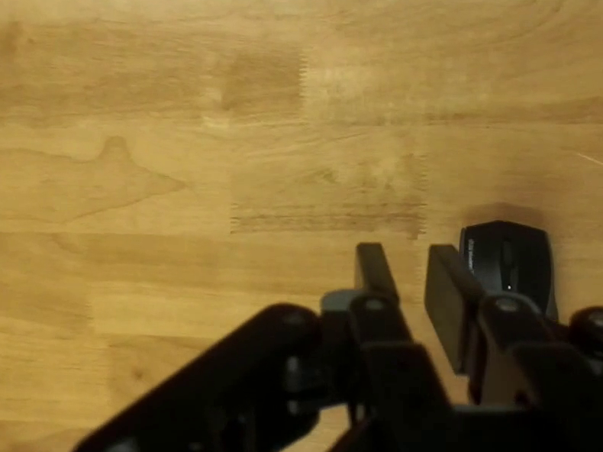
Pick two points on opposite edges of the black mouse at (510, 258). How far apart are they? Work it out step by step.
Physical span ≈ 6.2 cm
Opposite edges: (461, 237), (554, 277)
Span in pixels = sqrt((554 - 461)^2 + (277 - 237)^2) = 101 px
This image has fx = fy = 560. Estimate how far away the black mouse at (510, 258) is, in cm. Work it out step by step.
Distance = focal length * physical span / span in pixels = 560 * 6.2 / 101 = 34.4 cm
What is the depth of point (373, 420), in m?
0.09
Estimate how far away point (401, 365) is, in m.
0.10
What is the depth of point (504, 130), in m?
0.36
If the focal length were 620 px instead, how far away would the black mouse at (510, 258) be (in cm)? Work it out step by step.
Distance = focal length * physical span / span in pixels = 620 * 6.2 / 101 = 38.1 cm
